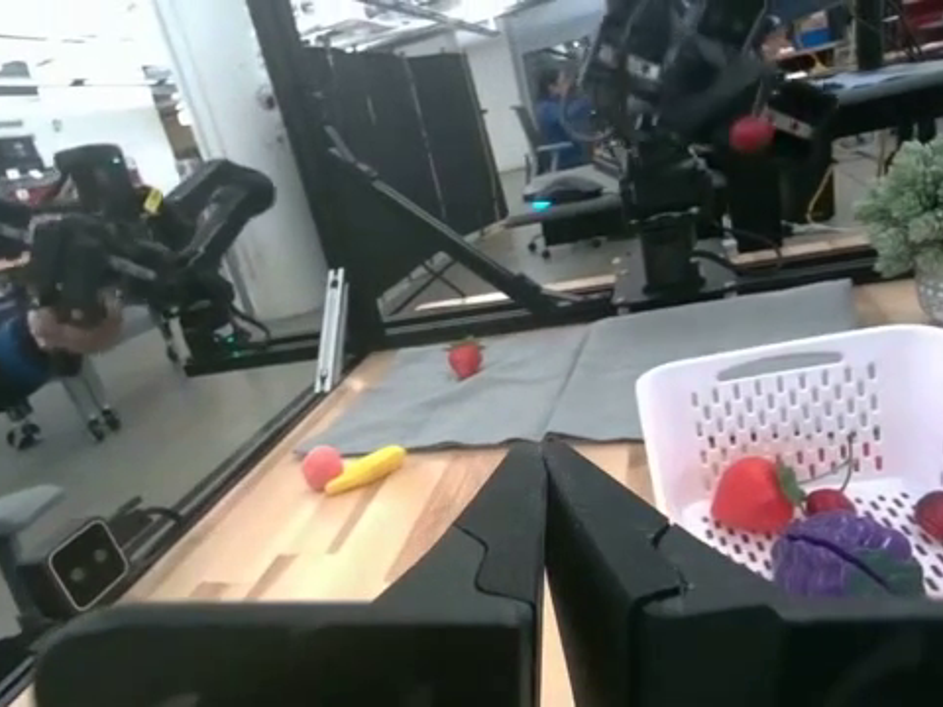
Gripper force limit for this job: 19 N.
**Question:** How far should the end effector advance along its axis to be level with the strawberry located at (753,489) in mm?
**Answer:** 177

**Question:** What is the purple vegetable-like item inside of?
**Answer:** It is in the white plastic basket with holes in its sides.

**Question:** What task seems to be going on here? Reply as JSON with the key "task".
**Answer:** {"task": "sorting toy fruit and vegetables into a basket"}

**Question:** left/right distance from the fingertips to the strawberry located at (753,489)
(in mm) Use signs: + is left.
**Answer:** -125

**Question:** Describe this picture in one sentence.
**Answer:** A black gripper is held over a wooden table with toy produce, a grey cloth and a white basket, with robot arms and a seated person in the workspace behind.

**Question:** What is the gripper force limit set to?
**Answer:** 19 N

